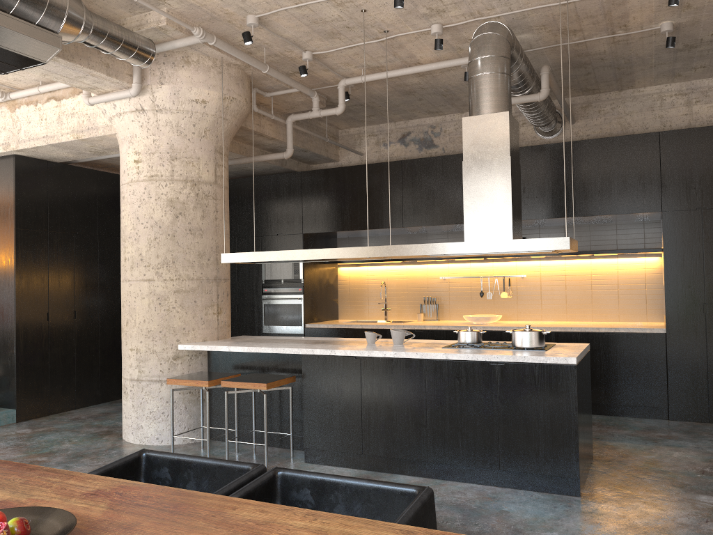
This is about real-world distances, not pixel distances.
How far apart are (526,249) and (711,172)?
3013 mm

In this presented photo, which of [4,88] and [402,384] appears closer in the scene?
[402,384]

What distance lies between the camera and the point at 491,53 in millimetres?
4834

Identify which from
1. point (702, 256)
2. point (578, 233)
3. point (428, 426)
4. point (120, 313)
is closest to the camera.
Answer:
point (428, 426)

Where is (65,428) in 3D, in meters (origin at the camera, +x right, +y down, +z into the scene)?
(-3.11, 1.72, 6.61)

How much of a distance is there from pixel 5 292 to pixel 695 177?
7575 mm

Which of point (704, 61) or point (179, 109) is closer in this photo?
point (179, 109)

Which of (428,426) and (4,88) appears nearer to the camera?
(428,426)

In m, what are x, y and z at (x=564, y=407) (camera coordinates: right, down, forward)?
(1.43, 0.96, 4.24)

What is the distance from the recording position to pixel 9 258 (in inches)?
275

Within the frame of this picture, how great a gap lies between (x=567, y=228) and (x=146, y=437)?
5.50m

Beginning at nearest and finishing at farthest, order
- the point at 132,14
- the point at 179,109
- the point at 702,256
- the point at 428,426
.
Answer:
the point at 428,426, the point at 132,14, the point at 179,109, the point at 702,256

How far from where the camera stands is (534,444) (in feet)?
14.2

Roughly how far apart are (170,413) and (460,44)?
4.37 metres

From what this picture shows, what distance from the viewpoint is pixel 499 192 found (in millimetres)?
4746

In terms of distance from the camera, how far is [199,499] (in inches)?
83.3

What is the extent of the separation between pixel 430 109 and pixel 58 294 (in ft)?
17.3

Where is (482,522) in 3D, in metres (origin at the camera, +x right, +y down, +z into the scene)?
(0.77, 1.57, 3.80)

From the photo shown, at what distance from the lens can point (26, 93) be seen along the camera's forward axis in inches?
256

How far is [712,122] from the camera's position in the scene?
283 inches

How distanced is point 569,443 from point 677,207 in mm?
3407

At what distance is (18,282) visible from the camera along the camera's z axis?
6964mm

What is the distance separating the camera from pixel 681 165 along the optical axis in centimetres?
640
